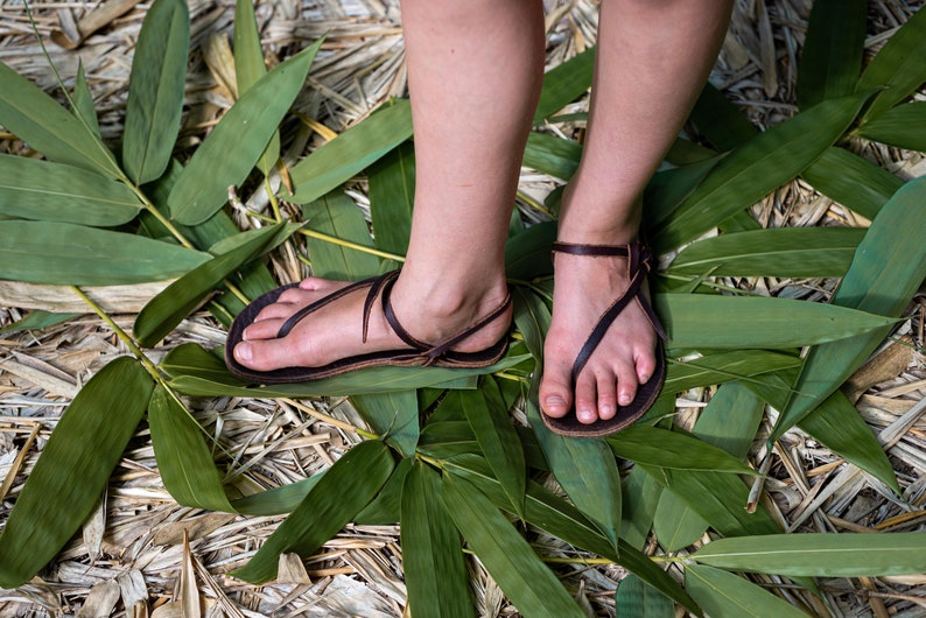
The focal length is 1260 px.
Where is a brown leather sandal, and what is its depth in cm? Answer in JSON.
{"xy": [367, 359], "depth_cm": 110.9}
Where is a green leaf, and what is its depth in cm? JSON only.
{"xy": [759, 322], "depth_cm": 107.0}
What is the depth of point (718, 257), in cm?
116.5
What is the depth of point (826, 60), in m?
1.274
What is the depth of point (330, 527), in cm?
104.2
